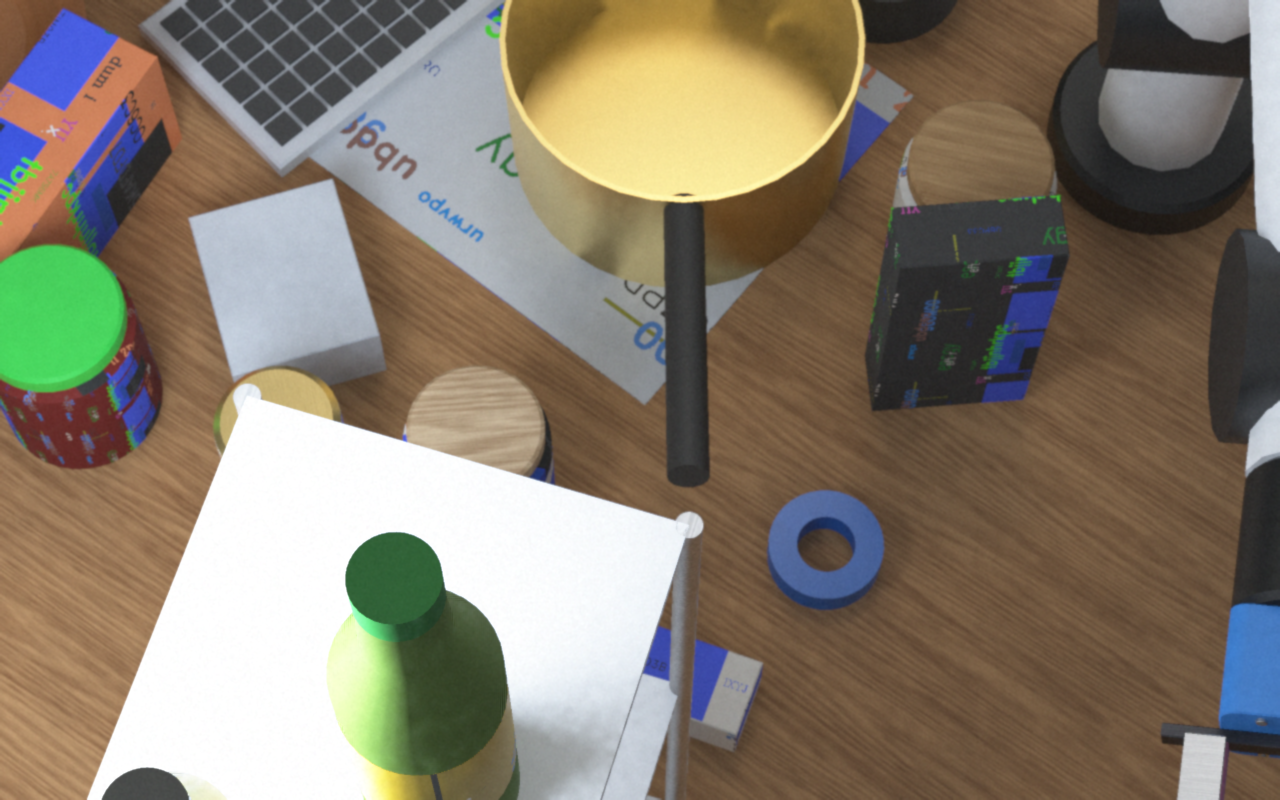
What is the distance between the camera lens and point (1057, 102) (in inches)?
64.84

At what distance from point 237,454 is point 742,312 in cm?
54.7

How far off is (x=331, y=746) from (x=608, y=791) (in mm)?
238

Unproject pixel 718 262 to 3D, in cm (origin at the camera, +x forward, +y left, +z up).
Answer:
(160.8, -4.4, 7.7)

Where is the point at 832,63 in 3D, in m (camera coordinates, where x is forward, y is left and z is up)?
(1.660, -0.112, 0.195)

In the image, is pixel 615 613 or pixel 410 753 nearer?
pixel 410 753

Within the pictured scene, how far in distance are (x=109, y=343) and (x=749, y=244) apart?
1.177ft

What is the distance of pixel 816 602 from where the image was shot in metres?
1.552

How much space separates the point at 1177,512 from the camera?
1.585 meters

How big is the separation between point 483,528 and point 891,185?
605 mm

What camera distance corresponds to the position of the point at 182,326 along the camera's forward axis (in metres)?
1.627

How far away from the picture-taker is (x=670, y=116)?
167.4cm

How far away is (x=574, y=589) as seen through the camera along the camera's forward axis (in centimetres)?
111.3

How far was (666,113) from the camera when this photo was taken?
65.95 inches

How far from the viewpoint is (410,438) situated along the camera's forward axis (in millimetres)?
1483

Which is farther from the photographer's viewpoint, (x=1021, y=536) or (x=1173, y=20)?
(x=1021, y=536)

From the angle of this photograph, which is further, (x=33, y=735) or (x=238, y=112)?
(x=238, y=112)

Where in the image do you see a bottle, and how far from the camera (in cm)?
[419, 681], 91.5 cm
